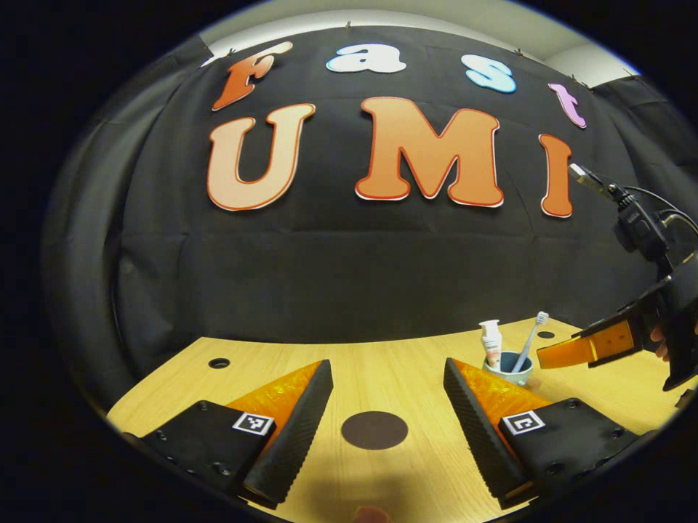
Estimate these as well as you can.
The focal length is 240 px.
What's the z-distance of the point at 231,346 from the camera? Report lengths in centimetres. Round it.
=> 57 centimetres
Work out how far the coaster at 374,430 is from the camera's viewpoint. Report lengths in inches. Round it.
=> 11 inches
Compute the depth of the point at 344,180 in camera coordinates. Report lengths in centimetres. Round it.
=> 52 centimetres
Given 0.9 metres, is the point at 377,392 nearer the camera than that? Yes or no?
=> Yes
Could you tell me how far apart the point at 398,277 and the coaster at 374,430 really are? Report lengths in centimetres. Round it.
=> 41 centimetres
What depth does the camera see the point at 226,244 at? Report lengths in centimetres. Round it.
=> 55 centimetres
